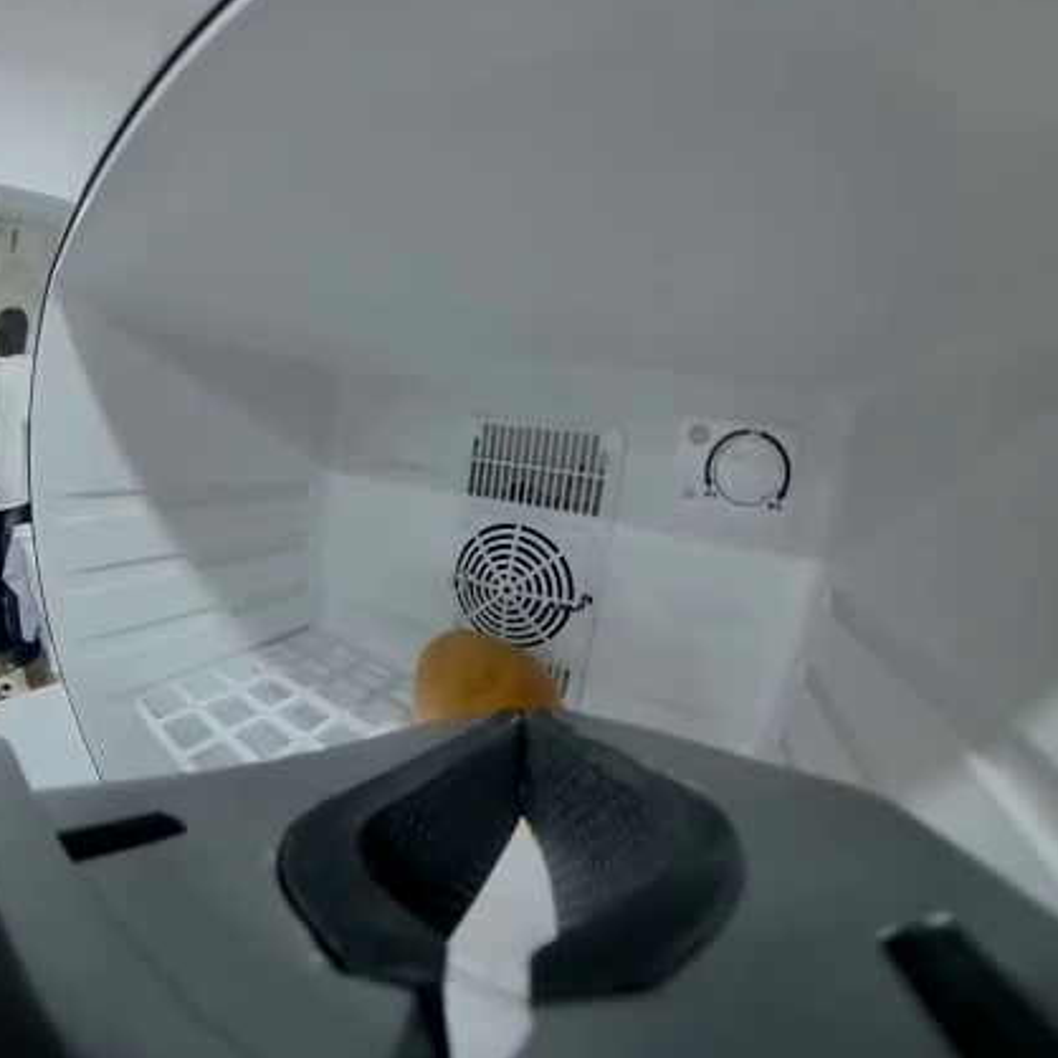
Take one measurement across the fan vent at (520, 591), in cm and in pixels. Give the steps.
Physical span ≈ 8.4 cm
Opposite edges: (468, 539), (561, 632)
Apparent span = √((561 − 468)² + (632 − 539)²) = 132 px
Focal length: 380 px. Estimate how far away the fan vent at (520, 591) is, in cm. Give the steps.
Depth = focal length × physical span / apparent span = 380 × 8.4 / 132 = 24.2 cm
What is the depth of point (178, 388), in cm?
17.5
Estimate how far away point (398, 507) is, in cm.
27.6
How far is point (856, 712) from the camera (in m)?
0.11
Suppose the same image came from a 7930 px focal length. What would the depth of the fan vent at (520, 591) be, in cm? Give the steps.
Depth = focal length × physical span / apparent span = 7930 × 8.4 / 132 = 504.6 cm
